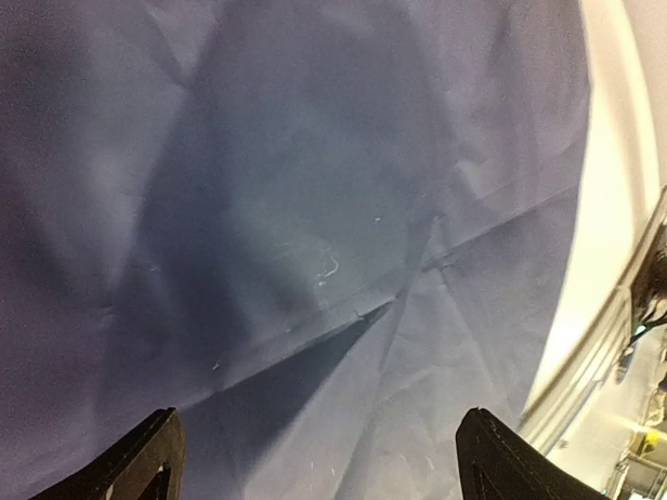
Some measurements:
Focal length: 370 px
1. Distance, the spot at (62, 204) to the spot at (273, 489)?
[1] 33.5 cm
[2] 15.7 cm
[2]
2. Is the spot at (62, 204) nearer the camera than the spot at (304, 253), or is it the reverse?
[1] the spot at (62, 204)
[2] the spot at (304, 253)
[1]
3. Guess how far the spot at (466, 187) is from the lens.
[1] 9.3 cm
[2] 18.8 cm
[2]
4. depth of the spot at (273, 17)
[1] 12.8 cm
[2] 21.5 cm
[1]
